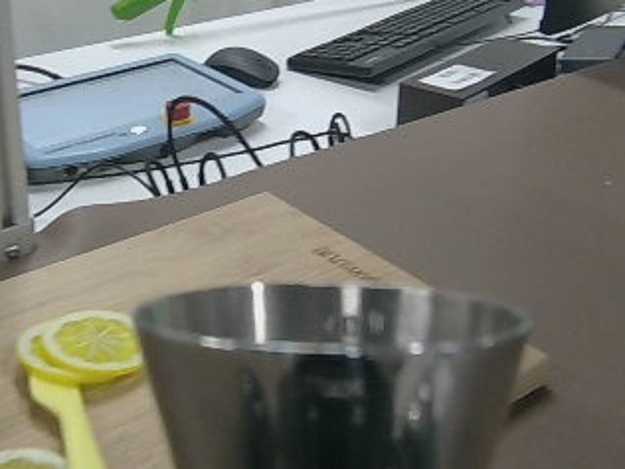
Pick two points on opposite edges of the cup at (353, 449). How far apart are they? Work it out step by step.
Real size ~ 4.9 cm
Edges: (171, 449), (491, 449)
Size in pixels = 491 - 171 = 320 px
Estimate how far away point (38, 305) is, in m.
0.51
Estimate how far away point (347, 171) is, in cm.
71.3
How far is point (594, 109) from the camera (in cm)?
82.8
